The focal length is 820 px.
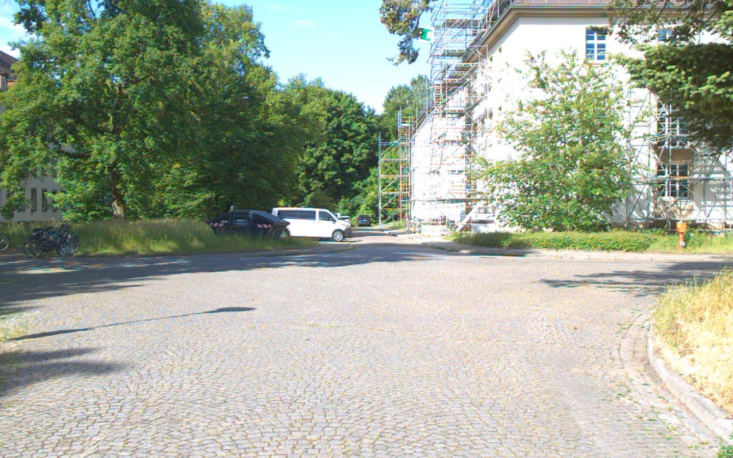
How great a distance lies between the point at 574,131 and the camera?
38.2m

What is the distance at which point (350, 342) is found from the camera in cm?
948

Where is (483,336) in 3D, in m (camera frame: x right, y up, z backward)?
(1.45, -1.27, -10.26)

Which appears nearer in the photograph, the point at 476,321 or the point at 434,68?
the point at 476,321

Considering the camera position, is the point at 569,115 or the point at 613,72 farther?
the point at 613,72

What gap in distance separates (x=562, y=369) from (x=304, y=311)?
17.0ft

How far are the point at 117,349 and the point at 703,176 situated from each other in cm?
4152

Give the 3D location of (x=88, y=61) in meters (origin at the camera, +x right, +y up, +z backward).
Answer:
(-16.29, 9.36, -47.89)

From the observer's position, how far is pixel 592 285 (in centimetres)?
1757

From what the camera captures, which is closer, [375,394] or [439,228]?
[375,394]

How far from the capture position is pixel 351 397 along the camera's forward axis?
6.80 metres

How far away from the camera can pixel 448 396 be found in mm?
6910

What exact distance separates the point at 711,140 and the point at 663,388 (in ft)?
26.1

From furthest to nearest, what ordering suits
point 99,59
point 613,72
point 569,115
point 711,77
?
point 99,59 → point 613,72 → point 569,115 → point 711,77

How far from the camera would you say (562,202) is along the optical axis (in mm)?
37219

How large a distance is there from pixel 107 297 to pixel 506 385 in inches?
395

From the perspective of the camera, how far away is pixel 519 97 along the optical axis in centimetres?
4038

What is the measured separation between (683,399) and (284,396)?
11.2ft

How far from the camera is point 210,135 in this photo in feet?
217

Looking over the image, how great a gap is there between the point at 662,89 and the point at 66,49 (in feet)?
149

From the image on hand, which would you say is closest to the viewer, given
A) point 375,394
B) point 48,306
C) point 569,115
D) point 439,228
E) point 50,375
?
point 375,394

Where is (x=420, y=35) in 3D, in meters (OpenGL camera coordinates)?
(0.99, 3.43, -15.34)

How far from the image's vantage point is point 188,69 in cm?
5088
